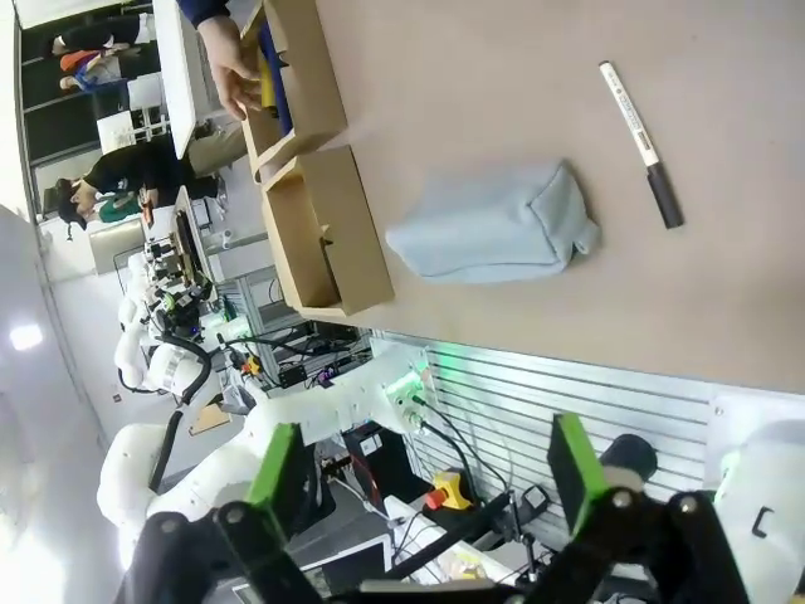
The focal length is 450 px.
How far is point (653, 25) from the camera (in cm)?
25.0
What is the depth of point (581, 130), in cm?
33.9
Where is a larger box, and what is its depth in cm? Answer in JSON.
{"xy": [345, 283], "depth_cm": 63.5}
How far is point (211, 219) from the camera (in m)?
5.45
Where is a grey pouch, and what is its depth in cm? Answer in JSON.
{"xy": [510, 223], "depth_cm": 34.9}
